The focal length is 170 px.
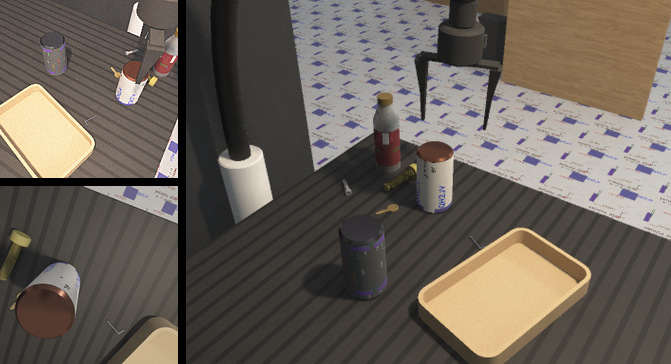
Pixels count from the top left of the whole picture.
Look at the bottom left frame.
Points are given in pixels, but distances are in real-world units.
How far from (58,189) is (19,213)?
0.07 metres

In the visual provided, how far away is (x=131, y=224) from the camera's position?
0.27m

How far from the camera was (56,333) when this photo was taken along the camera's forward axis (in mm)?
181

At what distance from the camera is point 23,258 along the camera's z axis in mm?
281

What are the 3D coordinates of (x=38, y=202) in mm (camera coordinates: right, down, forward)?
(-79, -113, 257)

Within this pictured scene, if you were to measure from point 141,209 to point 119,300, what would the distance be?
0.15m

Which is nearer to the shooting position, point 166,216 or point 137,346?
point 137,346

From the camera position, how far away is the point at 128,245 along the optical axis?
276mm

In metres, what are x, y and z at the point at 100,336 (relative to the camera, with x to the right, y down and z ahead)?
(0.021, 0.117, 0.323)

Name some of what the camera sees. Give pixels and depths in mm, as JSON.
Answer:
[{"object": "can", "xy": [49, 302], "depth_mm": 171}, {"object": "hex key", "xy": [114, 328], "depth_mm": 315}, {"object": "bolt", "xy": [14, 252], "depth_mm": 257}]

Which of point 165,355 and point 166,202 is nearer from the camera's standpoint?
point 165,355

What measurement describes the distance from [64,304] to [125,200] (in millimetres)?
836

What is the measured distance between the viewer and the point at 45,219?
0.26 meters

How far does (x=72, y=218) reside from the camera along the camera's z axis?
0.26 m

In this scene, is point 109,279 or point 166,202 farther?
point 166,202

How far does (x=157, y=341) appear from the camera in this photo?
12.69 inches

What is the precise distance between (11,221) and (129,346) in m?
0.30

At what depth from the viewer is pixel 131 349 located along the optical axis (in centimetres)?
30.1
